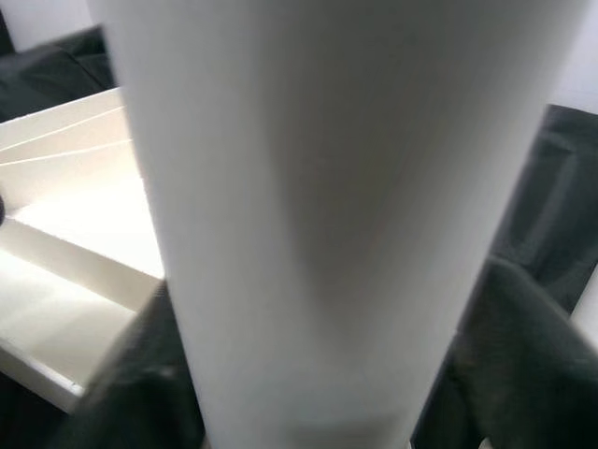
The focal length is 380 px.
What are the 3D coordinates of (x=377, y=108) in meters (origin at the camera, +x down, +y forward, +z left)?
(-0.012, 0.040, -0.008)

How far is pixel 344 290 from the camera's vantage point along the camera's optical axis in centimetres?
5.1

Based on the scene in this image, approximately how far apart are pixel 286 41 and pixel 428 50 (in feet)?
0.047

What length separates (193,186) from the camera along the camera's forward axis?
0.163 feet

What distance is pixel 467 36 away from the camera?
0.120 feet

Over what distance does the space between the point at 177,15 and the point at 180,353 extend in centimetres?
4.6

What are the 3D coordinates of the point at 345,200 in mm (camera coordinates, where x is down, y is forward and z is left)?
(-2, 45, -6)

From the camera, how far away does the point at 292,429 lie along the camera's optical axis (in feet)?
0.198

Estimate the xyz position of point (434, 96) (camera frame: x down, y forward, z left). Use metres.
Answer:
(-0.013, 0.039, -0.014)

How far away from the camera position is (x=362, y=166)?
43 mm

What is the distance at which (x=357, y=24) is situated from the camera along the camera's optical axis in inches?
1.44

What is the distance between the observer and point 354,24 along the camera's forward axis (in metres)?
0.037

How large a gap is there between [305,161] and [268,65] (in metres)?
0.011

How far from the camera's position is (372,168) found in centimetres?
4.3

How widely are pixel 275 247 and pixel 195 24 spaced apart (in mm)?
27

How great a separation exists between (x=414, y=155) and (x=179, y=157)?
29 mm

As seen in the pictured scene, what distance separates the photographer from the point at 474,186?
0.150ft
